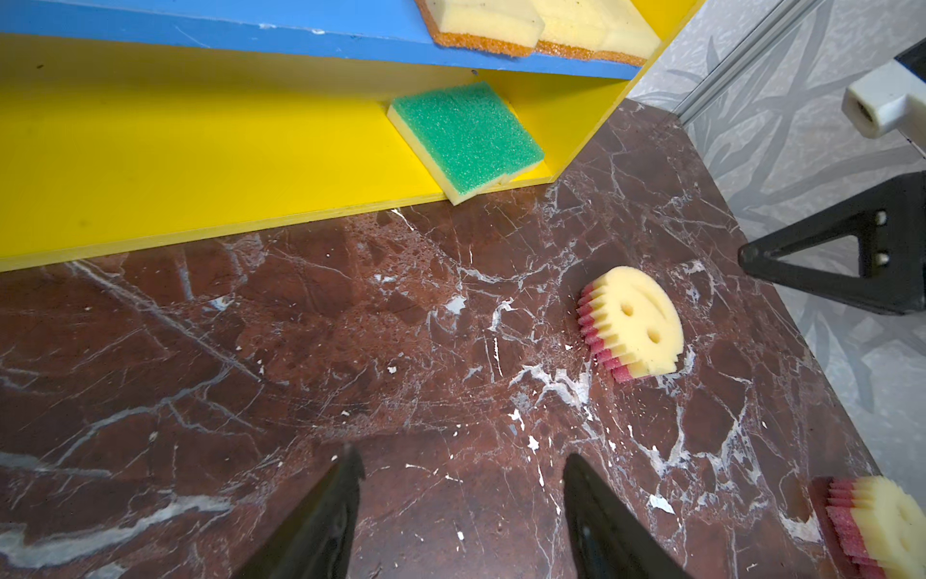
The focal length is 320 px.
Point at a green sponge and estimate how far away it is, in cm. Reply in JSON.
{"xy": [470, 141], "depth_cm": 33.6}
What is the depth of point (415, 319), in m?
0.270
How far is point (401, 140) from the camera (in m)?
0.328
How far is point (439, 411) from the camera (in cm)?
24.7
